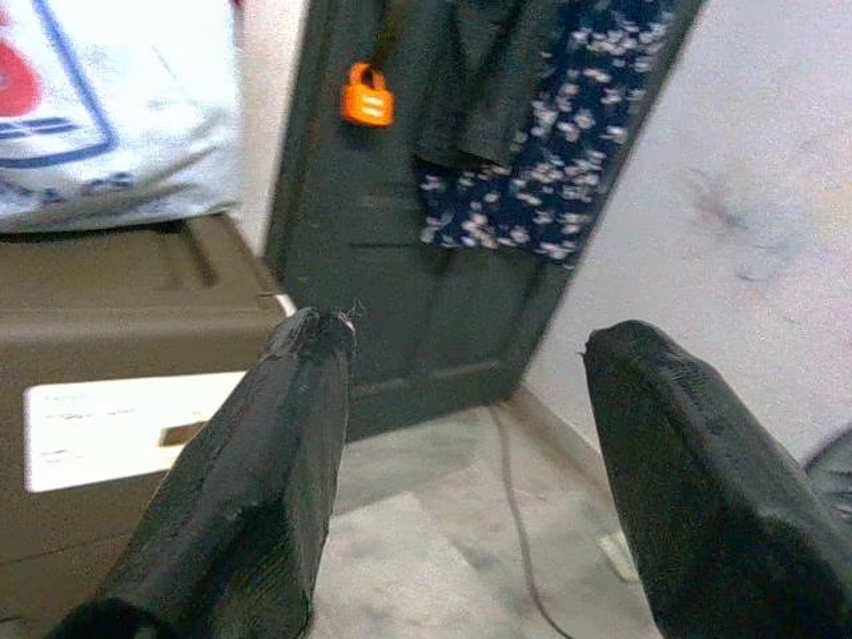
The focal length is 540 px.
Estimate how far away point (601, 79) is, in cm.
93.6
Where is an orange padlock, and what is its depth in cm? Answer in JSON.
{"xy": [369, 97], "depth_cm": 74.1}
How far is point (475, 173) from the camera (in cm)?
90.6
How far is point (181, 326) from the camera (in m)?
0.266
